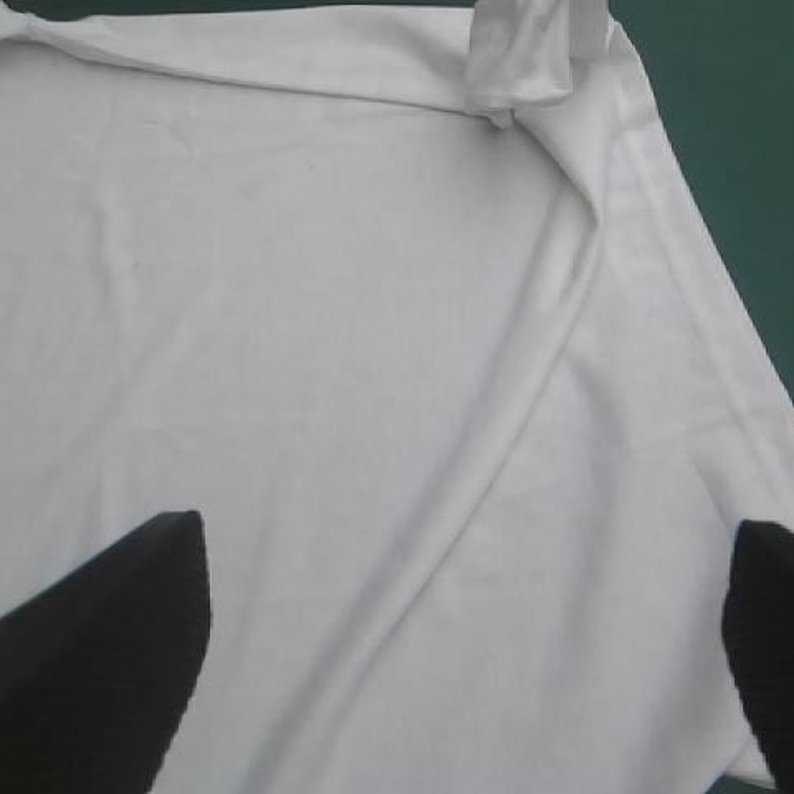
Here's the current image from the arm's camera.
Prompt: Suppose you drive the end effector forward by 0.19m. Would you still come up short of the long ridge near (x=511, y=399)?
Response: yes

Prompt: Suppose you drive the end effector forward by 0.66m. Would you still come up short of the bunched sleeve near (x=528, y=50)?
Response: no

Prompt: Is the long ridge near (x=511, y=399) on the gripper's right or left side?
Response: right

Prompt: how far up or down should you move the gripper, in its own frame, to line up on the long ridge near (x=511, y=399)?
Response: down 8.6cm

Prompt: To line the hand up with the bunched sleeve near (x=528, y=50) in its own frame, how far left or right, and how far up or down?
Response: right 2.9cm and up 7.2cm

